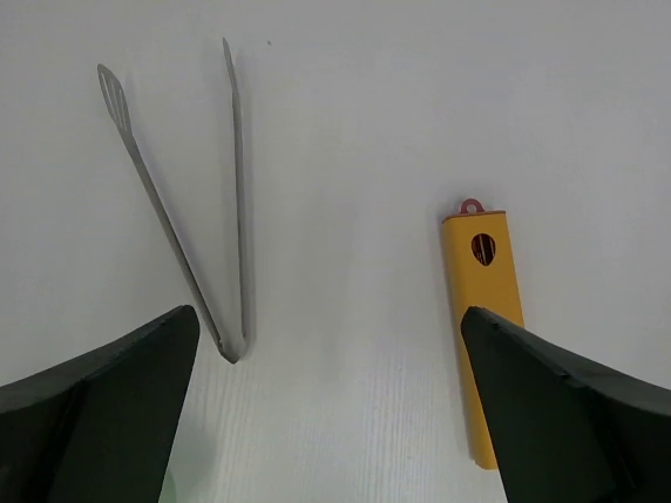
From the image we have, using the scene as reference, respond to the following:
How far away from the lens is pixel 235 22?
433mm

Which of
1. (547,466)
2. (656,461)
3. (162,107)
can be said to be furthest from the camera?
(162,107)

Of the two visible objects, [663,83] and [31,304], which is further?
[663,83]

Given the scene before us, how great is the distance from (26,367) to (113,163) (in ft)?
0.600

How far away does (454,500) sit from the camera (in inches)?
13.97

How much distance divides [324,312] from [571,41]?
352 millimetres

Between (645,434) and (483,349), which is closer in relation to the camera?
(645,434)

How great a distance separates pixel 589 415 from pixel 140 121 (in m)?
0.423

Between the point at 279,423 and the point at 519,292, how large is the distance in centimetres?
22.9

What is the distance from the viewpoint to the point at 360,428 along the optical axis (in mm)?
364

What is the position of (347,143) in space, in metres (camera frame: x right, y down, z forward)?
(0.011, -0.096, 0.412)

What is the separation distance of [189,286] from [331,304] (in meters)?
0.119

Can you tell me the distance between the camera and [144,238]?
0.389 m

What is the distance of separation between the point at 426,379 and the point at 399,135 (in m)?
0.215

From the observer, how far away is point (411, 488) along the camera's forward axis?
0.356 m

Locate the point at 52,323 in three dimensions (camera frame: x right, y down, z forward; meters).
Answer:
(-0.233, 0.059, 0.373)

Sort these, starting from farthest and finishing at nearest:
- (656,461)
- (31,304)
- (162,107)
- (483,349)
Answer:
(162,107)
(31,304)
(483,349)
(656,461)

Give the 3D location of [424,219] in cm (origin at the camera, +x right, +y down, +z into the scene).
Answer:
(7.7, -2.8, 40.0)

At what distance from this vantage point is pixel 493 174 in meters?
0.410

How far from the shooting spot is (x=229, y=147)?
40.7 cm

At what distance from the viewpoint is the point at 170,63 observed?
16.61 inches

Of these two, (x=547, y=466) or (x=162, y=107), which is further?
(x=162, y=107)

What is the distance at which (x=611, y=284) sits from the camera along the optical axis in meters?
0.394
